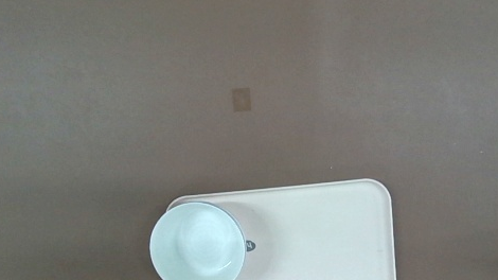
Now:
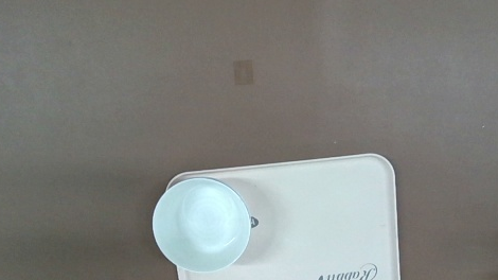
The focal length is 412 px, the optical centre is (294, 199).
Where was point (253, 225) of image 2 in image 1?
[250, 249]
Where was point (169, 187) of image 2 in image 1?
[167, 210]
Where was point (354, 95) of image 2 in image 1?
[350, 122]
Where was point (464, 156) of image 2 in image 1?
[462, 182]
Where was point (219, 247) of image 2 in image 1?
[216, 270]
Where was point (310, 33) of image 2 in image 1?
[307, 61]
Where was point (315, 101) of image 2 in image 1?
[311, 127]
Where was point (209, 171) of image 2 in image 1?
[207, 195]
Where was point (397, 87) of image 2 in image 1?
[393, 113]
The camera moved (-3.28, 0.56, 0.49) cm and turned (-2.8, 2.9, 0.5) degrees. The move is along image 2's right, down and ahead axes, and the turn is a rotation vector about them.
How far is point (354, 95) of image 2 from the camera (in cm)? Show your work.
Match in image 1: (350, 122)
Lens distortion: small
Without the rotation = (350, 122) rotated by (2.8, -2.9, -0.5) degrees = (329, 101)
Parallax in x = 329 − 354 = -25 px
Pixels from centre = 329 − 294 = 35 px
Depth = (focal length × move right − pixels from centre × move ahead) / parallax = (412 × (-3.28) − 35 × 0.49) / (-25) = (-1351.36 − 17.15) / (-25) = -1368.51 / (-25) = 54.7 cm
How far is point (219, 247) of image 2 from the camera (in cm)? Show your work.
Match in image 1: (216, 270)
Lens distortion: small
Without the rotation = (216, 270) rotated by (2.8, -2.9, -0.5) degrees = (195, 251)
Parallax in x = 195 − 219 = -24 px
Pixels from centre = 195 − 294 = -99 px
Depth = (focal length × move right − pixels from centre × move ahead) / parallax = (412 × (-3.28) − (-99) × 0.49) / (-24) = (-1351.36 − (-48.51)) / (-24) = -1302.85 / (-24) = 54.3 cm
